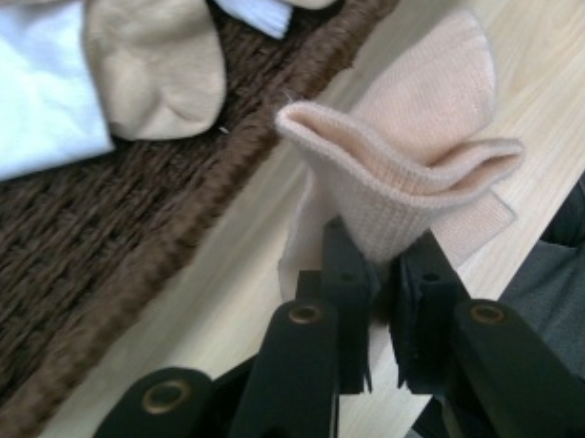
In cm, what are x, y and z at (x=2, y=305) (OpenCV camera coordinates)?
(-13.1, 4.0, 20.1)

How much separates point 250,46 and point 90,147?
9.0 centimetres

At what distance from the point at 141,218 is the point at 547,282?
0.323 meters

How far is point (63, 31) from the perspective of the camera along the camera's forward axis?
0.182 metres

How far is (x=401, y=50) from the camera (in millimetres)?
230

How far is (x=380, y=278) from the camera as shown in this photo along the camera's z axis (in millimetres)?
99

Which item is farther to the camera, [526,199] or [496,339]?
[526,199]

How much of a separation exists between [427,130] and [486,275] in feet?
0.605

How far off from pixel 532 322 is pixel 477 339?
12.22 inches

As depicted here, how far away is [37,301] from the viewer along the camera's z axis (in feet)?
0.666

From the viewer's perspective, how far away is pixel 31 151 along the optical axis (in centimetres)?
18.9

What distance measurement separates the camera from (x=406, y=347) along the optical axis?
0.080 meters

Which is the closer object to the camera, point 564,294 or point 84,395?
point 84,395

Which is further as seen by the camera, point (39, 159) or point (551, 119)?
point (551, 119)

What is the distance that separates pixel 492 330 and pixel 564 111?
9.66 inches

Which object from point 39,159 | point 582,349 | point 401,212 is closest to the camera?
point 401,212

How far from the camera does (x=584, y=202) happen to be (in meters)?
0.386

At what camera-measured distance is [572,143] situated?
247 mm

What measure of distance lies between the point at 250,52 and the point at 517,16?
0.165 metres

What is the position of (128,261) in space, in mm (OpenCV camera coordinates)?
(-78, 21, 207)

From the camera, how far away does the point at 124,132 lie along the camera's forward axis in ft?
0.656

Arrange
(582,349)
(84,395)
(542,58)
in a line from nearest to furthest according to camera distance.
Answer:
1. (84,395)
2. (542,58)
3. (582,349)

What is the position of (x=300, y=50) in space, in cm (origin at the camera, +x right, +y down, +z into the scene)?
(0.4, -8.7, 21.5)
